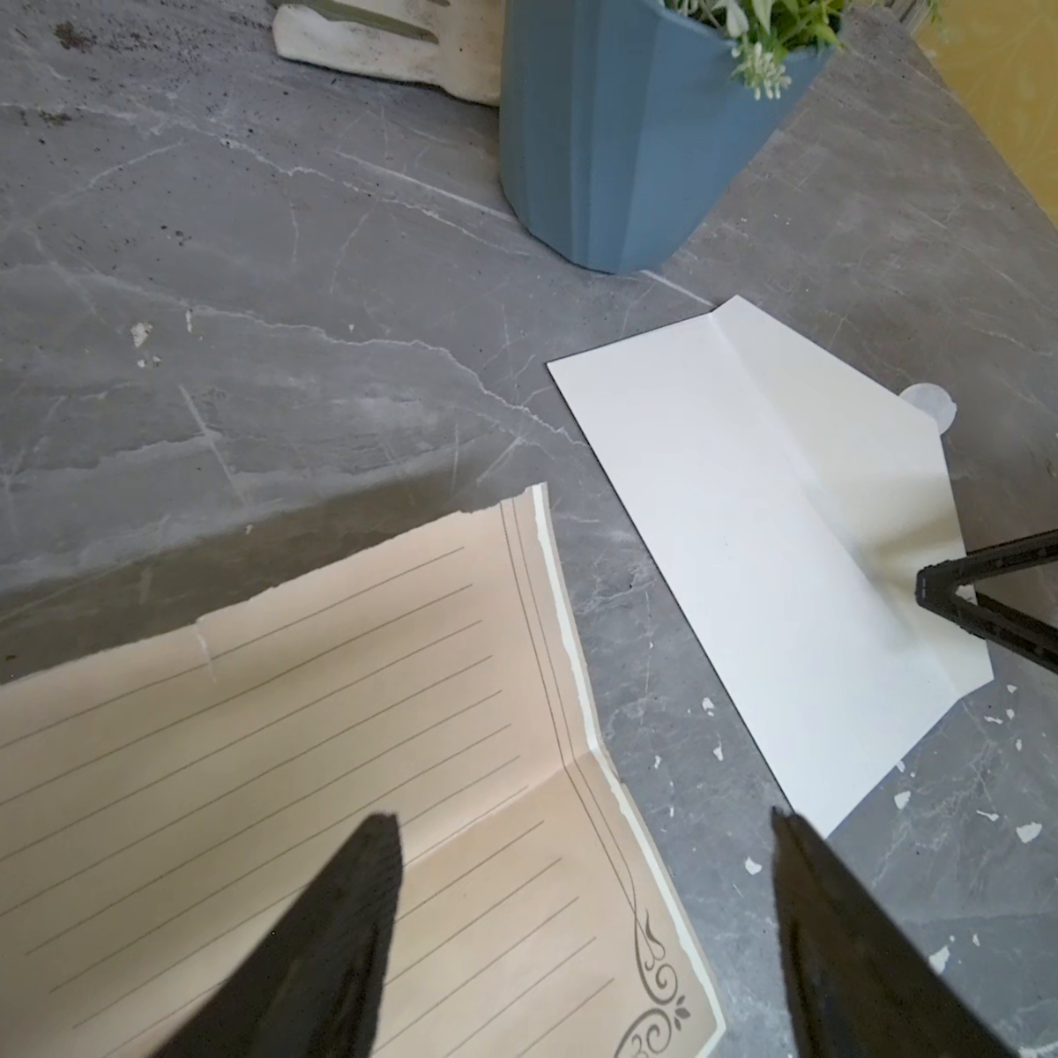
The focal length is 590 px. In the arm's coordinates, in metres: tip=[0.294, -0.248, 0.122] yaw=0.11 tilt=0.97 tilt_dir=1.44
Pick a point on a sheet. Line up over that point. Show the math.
Sheet: pixel (20, 865)
Going straight down, the gripper lands at: (457, 834)
Gap right in the picture ≈ -0.104 m
Gap up in the picture ≈ -0.006 m
Picture right, in the arm's axes = (cos(yaw), sin(yaw)) = (cos(0.11), sin(0.11)) = (0.994, 0.110)
Picture up, in the arm's axes = (-sin(yaw), cos(yaw)) = (-0.110, 0.994)
Move = gap right * picture right + gap up * picture up = -0.104 * (0.994, 0.110) + (-0.006) * (-0.110, 0.994) = (-0.103, -0.017) m
Target = tip + move = (0.294, -0.248) + (-0.103, -0.017) = (0.191, -0.265) m
Length of the move = sqrt((-0.103)^2 + (-0.017)^2) = 0.104 m
Lined up already (within 0.02 m)? 0.104 >= 0.02, so no
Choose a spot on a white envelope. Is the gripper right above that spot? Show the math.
White envelope: pixel (773, 468)
Going straight down, the gripper lands at: (457, 834)
Gap right in the picture ≈ 0.145 m
Gap up in the picture ≈ 0.153 m
Picture right, in the arm's axes = (cos(yaw), sin(yaw)) = (cos(0.11), sin(0.11)) = (0.994, 0.110)
Picture up, in the arm's axes = (-sin(yaw), cos(yaw)) = (-0.110, 0.994)
Move = gap right * picture right + gap up * picture up = 0.145 * (0.994, 0.110) + 0.153 * (-0.110, 0.994) = (0.127, 0.168) m
Target = tip + move = (0.294, -0.248) + (0.127, 0.168) = (0.421, -0.080) m
Length of the move = sqrt(0.127^2 + 0.168^2) = 0.211 m
Lined up (within 0.02 m)? 0.211 >= 0.02, so no
